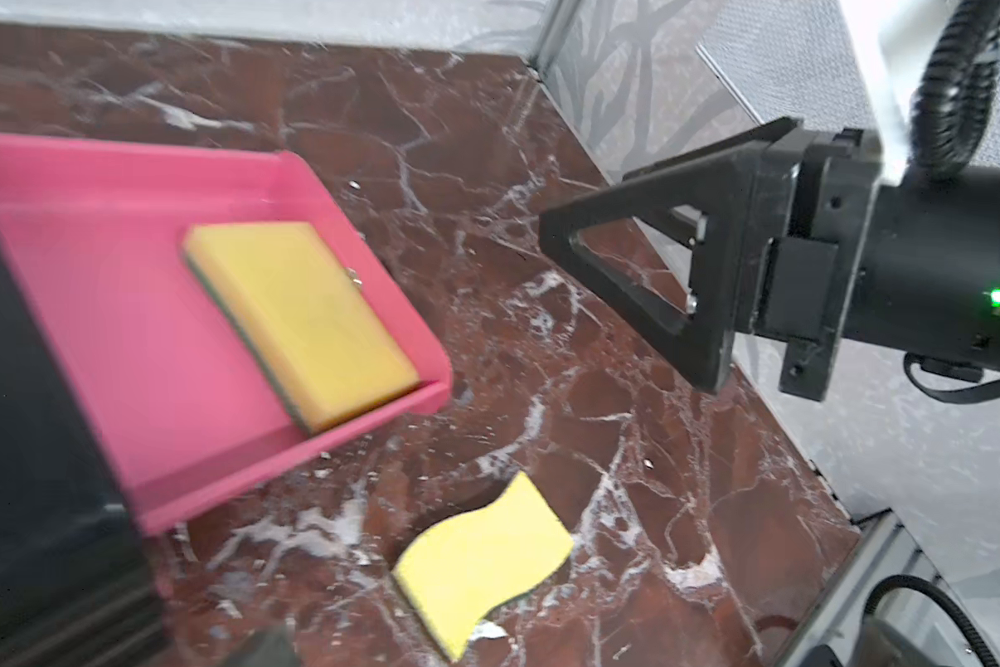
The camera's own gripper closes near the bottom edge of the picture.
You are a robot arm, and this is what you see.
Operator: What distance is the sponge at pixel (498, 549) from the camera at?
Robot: 37.7cm
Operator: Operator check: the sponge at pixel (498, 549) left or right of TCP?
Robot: left
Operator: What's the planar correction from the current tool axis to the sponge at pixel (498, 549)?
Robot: left: 4.7cm and down: 20.1cm
